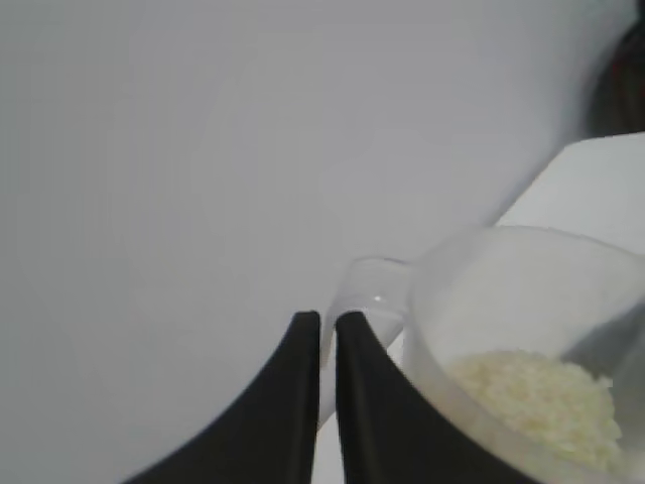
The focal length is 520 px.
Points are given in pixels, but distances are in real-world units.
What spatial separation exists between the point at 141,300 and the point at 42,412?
0.097m

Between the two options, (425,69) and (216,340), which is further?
(425,69)

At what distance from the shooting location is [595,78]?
1.133 metres

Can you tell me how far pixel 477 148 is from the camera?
0.737 m

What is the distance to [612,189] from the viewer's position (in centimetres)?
76.3

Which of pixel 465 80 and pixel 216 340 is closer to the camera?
pixel 216 340

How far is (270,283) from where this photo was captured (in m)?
0.477

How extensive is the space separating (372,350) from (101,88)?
0.364 meters

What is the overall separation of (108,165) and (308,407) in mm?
360

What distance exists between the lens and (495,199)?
781mm

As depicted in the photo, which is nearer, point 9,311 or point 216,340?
point 9,311

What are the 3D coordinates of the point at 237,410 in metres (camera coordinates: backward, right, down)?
(-0.079, -0.014, 0.028)

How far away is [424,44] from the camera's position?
63.4 centimetres

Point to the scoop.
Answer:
[525,303]

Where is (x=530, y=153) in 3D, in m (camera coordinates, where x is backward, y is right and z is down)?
(-0.876, 0.337, -0.125)

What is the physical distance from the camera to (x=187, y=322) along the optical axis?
0.424m

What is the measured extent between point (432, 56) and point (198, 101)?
331mm

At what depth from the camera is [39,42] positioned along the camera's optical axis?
360 mm
